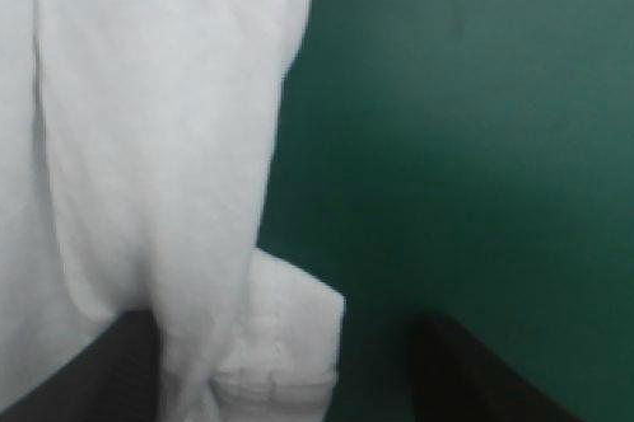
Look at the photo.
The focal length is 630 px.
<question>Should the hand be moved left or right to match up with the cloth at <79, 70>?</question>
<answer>Left.</answer>
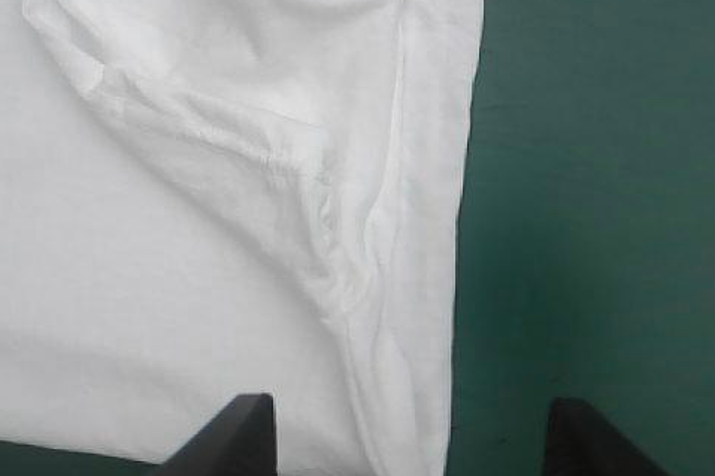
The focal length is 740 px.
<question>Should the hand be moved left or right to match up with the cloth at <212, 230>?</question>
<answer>Left.</answer>
